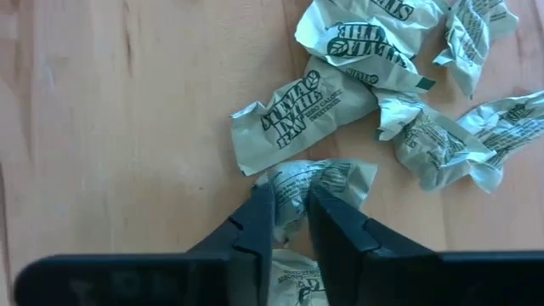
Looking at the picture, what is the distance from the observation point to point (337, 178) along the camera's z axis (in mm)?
102

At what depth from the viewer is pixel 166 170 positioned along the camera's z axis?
0.108m

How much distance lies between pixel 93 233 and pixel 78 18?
0.084 m

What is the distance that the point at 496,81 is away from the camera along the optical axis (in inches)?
4.63

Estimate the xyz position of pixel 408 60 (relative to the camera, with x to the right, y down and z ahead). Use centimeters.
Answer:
(5.2, -3.4, 10.4)

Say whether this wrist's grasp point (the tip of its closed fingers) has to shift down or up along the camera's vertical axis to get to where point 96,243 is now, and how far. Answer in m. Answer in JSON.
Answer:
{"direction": "down", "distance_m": 0.017}

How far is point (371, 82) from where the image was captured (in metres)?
0.105

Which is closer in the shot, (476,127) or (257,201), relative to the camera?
(257,201)

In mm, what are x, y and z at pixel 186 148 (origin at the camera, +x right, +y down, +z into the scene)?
(-33, -1, 109)

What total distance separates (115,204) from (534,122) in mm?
170

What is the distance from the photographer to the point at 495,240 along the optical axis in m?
0.117

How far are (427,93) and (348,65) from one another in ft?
0.122

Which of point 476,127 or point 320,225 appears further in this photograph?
point 476,127

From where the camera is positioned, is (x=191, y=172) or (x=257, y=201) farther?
(x=191, y=172)

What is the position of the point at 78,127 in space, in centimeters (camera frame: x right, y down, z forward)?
(-7.4, -0.9, 10.7)

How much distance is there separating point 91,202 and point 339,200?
93mm

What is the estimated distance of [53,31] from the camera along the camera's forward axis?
0.106 meters

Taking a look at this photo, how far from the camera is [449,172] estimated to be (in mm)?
105

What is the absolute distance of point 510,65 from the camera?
11.8 centimetres

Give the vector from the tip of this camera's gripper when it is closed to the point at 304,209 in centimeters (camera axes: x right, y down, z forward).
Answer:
(0.2, 0.3, -0.8)

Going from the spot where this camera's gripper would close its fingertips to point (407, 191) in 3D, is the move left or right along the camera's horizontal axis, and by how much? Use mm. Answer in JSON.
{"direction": "right", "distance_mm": 46}

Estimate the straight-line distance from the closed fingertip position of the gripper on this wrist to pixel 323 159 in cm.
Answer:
1.9

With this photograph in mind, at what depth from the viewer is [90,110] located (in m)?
0.107

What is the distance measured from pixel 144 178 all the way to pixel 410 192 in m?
0.108

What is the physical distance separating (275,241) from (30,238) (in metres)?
0.094
